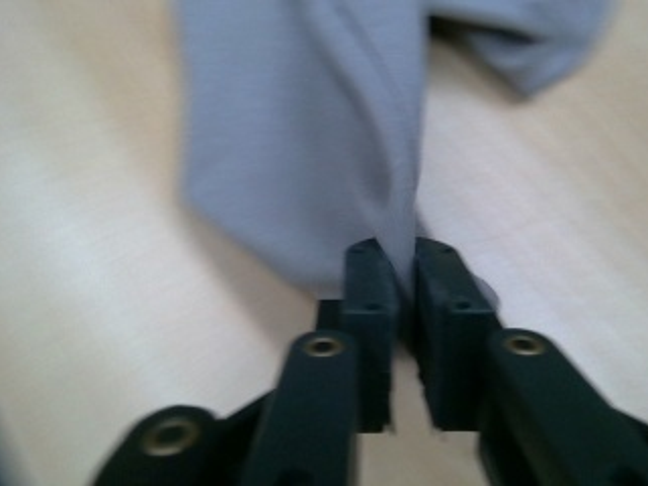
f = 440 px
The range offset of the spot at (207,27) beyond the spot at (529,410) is 0.144 m.
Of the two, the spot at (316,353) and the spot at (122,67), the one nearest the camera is the spot at (316,353).
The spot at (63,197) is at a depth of 0.183 m.
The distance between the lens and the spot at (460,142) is 0.187 m.
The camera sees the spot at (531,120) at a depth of 0.189 m.
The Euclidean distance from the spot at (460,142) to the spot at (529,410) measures 0.153 m.
